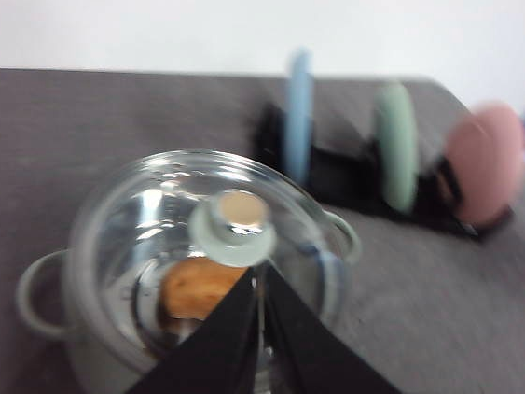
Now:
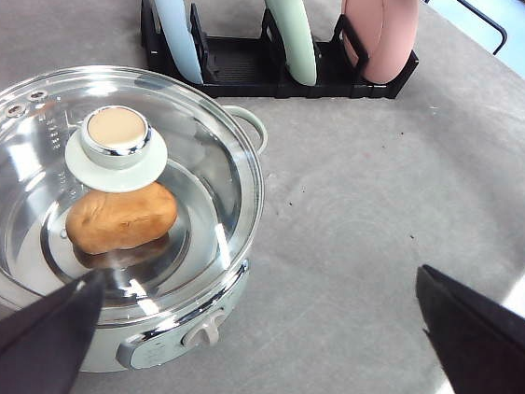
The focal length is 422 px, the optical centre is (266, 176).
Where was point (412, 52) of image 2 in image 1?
[507, 205]
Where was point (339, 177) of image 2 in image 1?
[413, 309]
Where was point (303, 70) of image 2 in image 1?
[399, 196]
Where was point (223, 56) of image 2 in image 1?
[323, 167]
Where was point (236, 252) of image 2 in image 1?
hidden
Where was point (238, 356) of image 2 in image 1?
out of view
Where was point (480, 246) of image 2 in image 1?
out of view
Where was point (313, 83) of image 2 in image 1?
[406, 210]
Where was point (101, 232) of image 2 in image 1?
[188, 298]
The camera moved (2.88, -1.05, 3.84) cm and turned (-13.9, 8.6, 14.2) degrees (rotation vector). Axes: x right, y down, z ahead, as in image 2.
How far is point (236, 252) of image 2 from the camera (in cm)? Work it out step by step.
Same point in image 1: hidden, so can't triangulate
Depth by eye ~ 33.9 cm
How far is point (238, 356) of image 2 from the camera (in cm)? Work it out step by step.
Same point in image 1: out of view, so can't triangulate
Depth by eye ~ 41.8 cm
